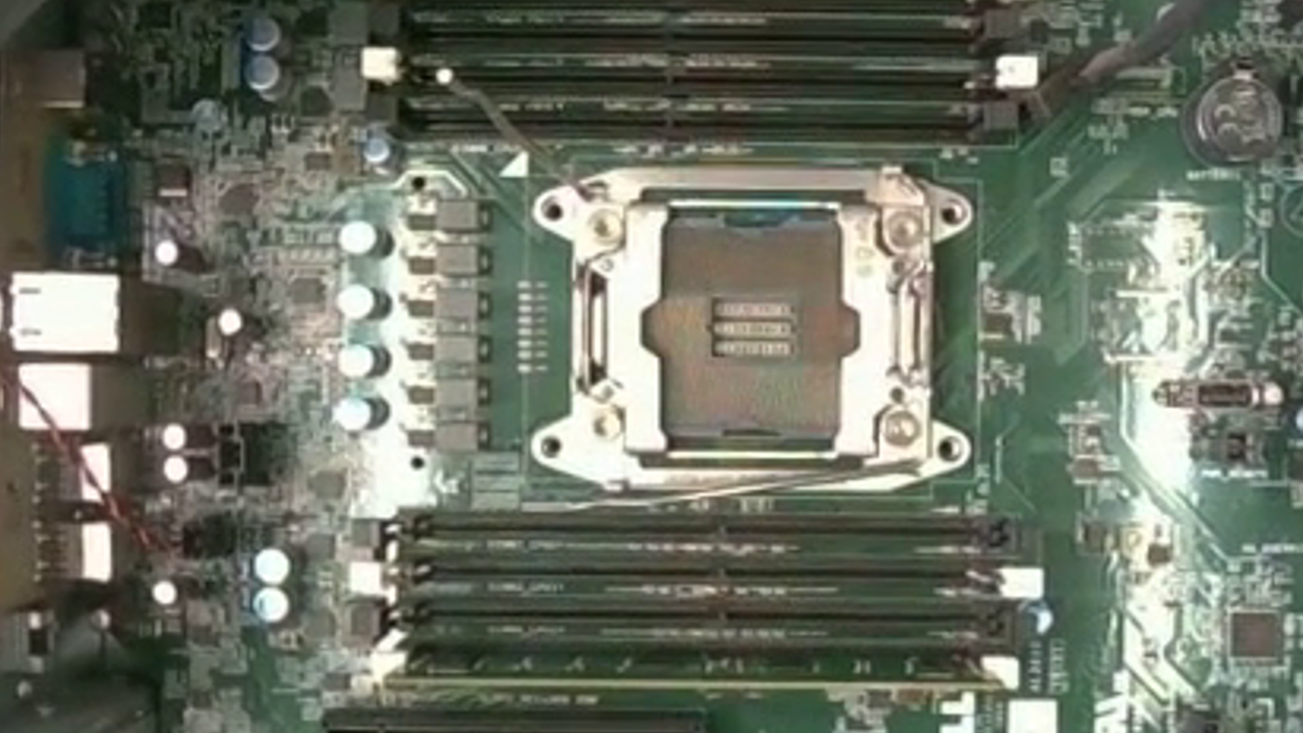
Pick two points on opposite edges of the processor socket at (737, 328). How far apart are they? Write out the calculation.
Actual size ≈ 8.4 cm
Opposite edges: (574, 328), (931, 328)
Apparent size = 931 − 574 = 357 px
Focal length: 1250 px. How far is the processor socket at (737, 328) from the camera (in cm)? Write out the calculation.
Depth = focal length × actual size ÷ apparent size = 1250 × 8.4 ÷ 357 = 29.4 cm
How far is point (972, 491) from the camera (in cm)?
29.9
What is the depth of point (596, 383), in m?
0.295
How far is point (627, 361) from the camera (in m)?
0.292
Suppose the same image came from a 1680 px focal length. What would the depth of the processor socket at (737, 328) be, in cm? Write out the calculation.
Depth = focal length × actual size ÷ apparent size = 1680 × 8.4 ÷ 357 = 39.5 cm
